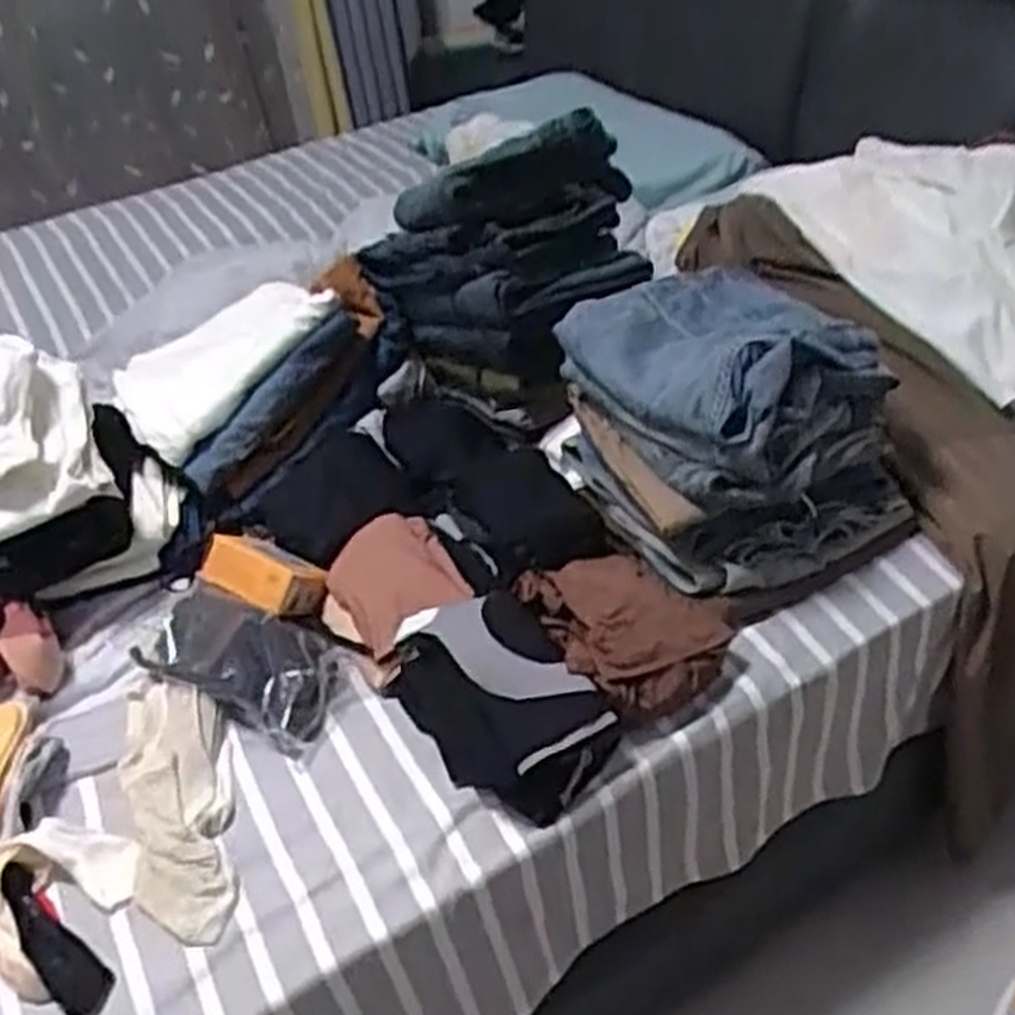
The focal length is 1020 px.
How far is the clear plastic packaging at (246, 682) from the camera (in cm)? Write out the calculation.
Opposite edges: (166, 616), (327, 714)
Real size: about 18.7 cm
Size in pixels = sqrt((327 - 166)^2 + (714 - 616)^2) = 188 px
Depth = focal length * real size / size in pixels = 1020 * 18.7 / 188 = 101.5 cm
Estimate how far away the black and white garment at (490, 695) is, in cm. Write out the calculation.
Opposite edges: (415, 616), (573, 800)
Real size: about 22.0 cm
Size in pixels = sqrt((573 - 415)^2 + (800 - 616)^2) = 243 px
Depth = focal length * real size / size in pixels = 1020 * 22.0 / 243 = 92.3 cm
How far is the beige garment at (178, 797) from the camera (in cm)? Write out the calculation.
Opposite edges: (168, 681), (190, 946)
Real size: about 23.5 cm
Size in pixels = sqrt((190 - 168)^2 + (946 - 681)^2) = 266 px
Depth = focal length * real size / size in pixels = 1020 * 23.5 / 266 = 90.1 cm
